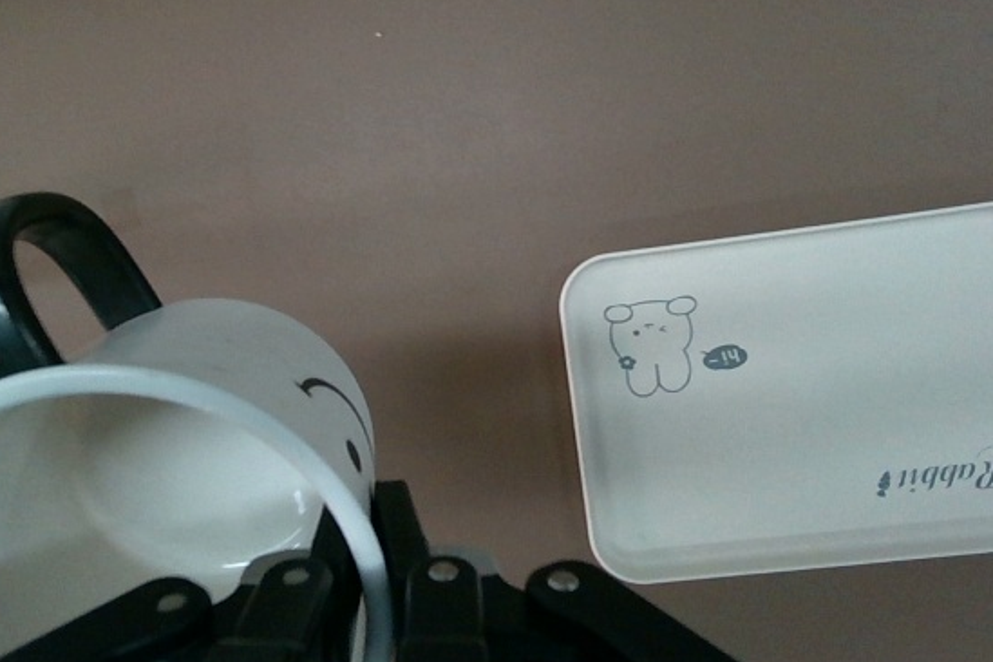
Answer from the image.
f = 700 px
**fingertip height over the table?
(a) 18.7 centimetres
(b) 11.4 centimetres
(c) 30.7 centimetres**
c

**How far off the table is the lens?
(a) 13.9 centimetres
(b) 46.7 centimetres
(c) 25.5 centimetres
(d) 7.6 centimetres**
b

